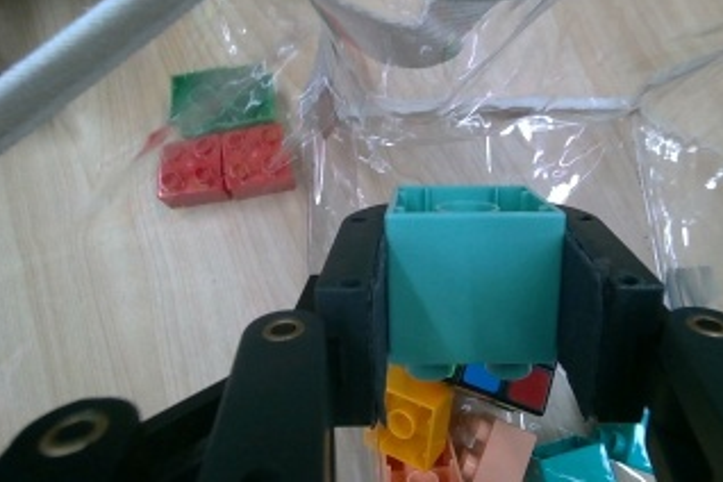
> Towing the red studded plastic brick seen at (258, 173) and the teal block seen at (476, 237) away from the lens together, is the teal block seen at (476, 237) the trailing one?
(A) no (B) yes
B
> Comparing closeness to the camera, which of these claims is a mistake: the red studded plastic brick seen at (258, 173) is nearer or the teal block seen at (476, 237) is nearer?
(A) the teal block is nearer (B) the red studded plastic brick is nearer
B
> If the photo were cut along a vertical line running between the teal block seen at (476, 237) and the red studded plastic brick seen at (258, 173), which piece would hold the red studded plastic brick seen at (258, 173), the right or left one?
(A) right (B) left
B
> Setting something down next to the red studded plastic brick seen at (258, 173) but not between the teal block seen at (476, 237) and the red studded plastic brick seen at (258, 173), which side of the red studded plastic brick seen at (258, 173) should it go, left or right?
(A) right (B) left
B
